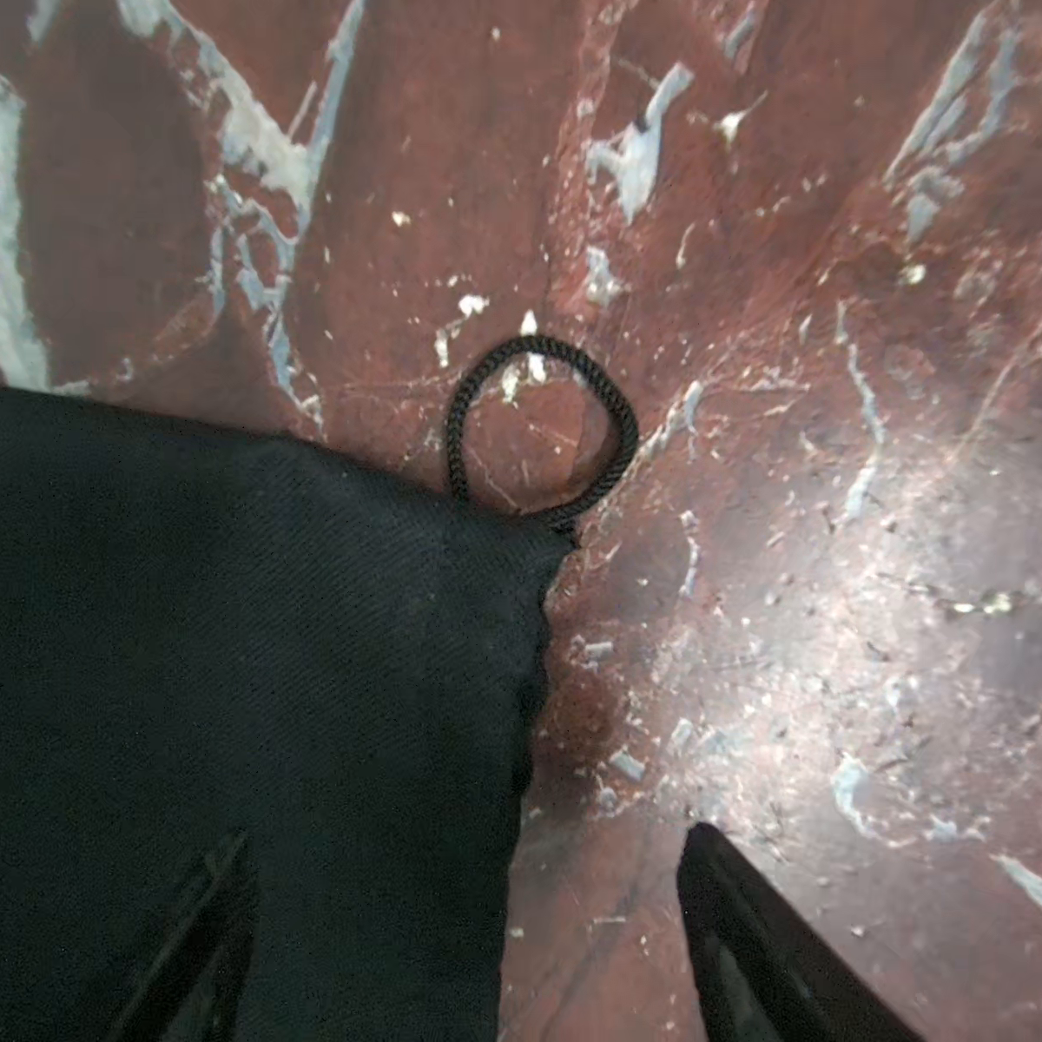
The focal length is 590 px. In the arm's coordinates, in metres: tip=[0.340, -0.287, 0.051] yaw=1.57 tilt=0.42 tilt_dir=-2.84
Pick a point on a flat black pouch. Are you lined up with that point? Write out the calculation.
Flat black pouch: at (42, 676)
Spot straight below the gripper: (484, 770)
Gap right in the picture ≈ -0.099 m
Gap up in the picture ≈ 0.016 m
Picture right, in the arm's axes = (cos(yaw), sin(yaw)) = (cos(1.57), sin(1.57)) = (0.001, 1.000)
Picture up, in the arm's axes = (-sin(yaw), cos(yaw)) = (-1.000, 0.001)
Move = gap right × picture right + gap up × picture up = -0.099 × (0.001, 1.000) + 0.016 × (-1.000, 0.001) = (-0.016, -0.099) m
New position = tip + move = (0.340, -0.287) + (-0.016, -0.099) = (0.324, -0.386) m
Distance to move = √((-0.016)² + (-0.099)²) = 0.100 m
Lined up (within 0.02 m)? 0.100 ≥ 0.02, so no
